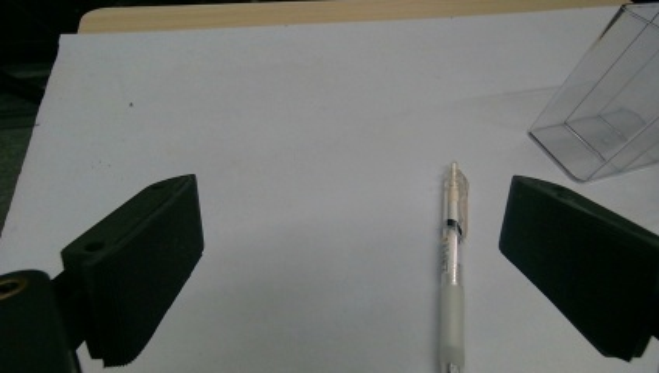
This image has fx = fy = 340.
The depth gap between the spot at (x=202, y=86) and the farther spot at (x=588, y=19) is 158 mm.
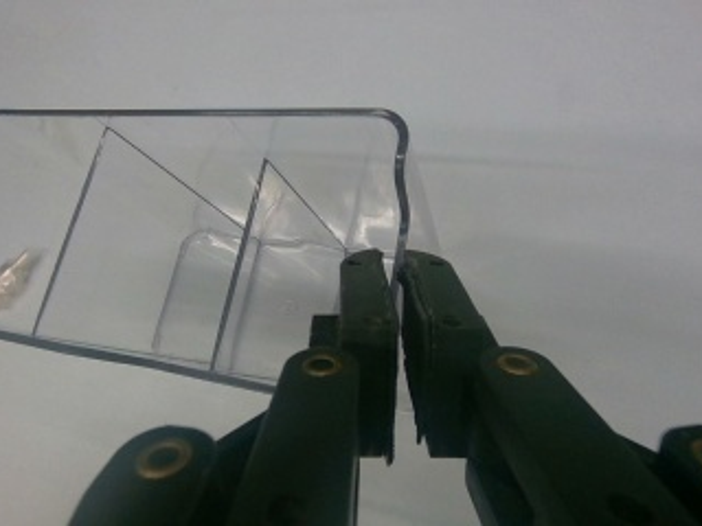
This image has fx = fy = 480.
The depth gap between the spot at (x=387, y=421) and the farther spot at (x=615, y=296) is 89 mm.
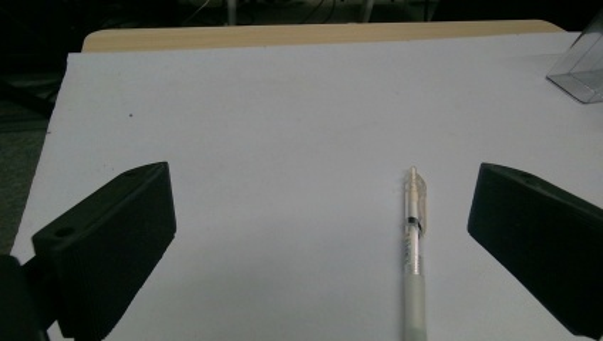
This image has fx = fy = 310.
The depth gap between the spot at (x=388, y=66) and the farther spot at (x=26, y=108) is 778 mm.
